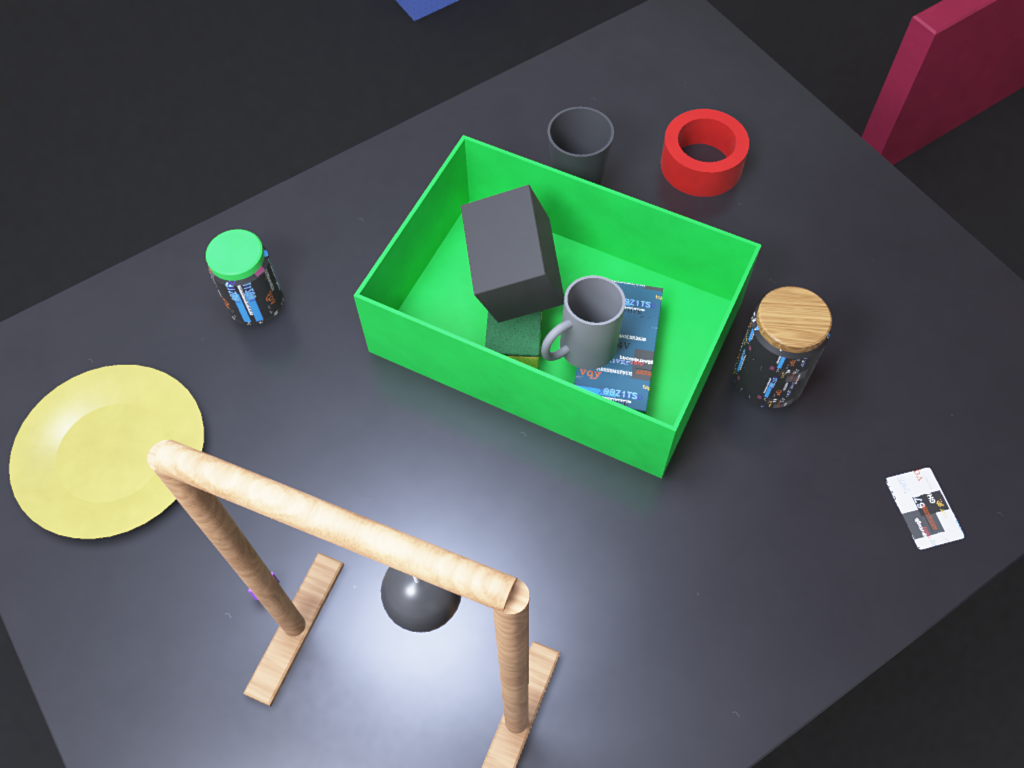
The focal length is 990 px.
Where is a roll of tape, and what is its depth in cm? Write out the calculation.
Location: (709, 134)
Edge pixels: (693, 195), (714, 110)
Size in pixels = √((714 − 693)² + (195 − 110)²) = 88 px
True size ≈ 12.0 cm
Depth = focal length × true size ÷ size in pixels = 990 × 12.0 ÷ 88 = 135.0 cm
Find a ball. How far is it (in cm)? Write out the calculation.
Location: (416, 602)
Edge pixels: (381, 591), (449, 619)
Size in pixels = √((449 − 381)² + (619 − 591)²) = 74 px
True size ≈ 5.1 cm
Depth = focal length × true size ÷ size in pixels = 990 × 5.1 ÷ 74 = 68.2 cm
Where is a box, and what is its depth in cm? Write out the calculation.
Location: (512, 254)
Edge pixels: (500, 193), (522, 315)
Size in pixels = √((522 − 500)² + (315 − 193)²) = 124 px
True size ≈ 14.0 cm
Depth = focal length × true size ÷ size in pixels = 990 × 14.0 ÷ 124 = 111.8 cm
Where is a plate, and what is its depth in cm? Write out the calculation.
Location: (101, 450)
Edge pixels: (15, 497), (197, 406)
Size in pixels = √((197 − 15)² + (497 − 406)²) = 203 px
True size ≈ 21.7 cm
Depth = focal length × true size ÷ size in pixels = 990 × 21.7 ÷ 203 = 105.8 cm
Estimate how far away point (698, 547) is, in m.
1.072
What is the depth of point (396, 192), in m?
1.315
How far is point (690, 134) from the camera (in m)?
1.330
